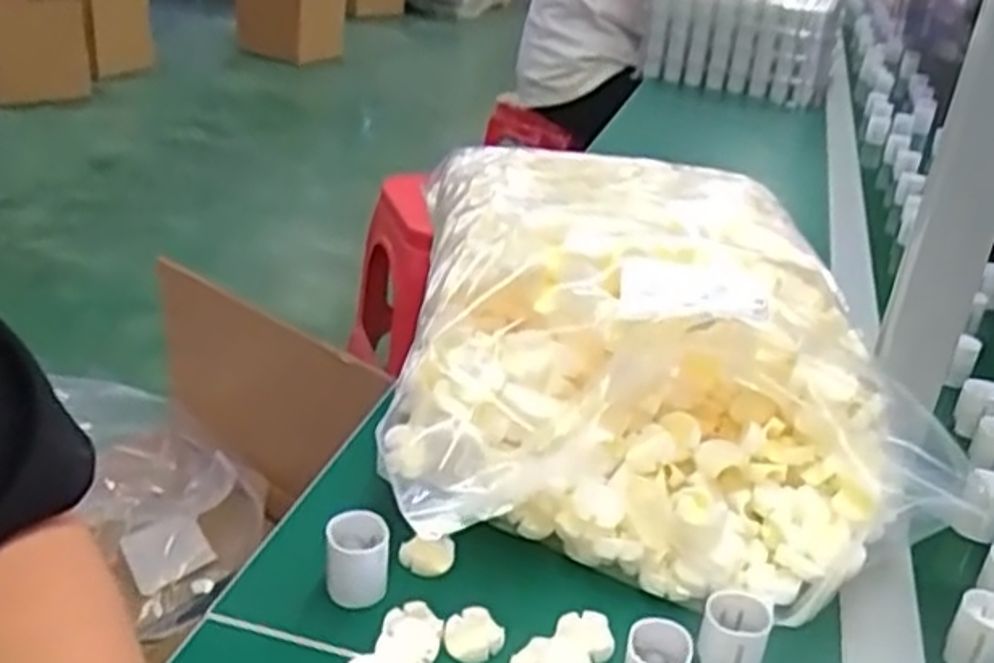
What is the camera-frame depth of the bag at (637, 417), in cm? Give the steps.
Edge pixels: (407, 353), (971, 469)
Physical size across the line of sight ≈ 35.8 cm
Apparent size = √((971 − 407)² + (469 − 353)²) = 576 px
Focal length ≈ 970 px
Depth = focal length × physical size / apparent size = 970 × 35.8 / 576 = 60.3 cm
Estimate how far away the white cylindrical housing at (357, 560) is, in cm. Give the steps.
Edge pixels: (357, 510), (357, 610)
Physical size across the line of sight ≈ 4.8 cm
Apparent size = 610 − 510 = 100 px
Depth = focal length × physical size / apparent size = 970 × 4.8 / 100 = 46.6 cm
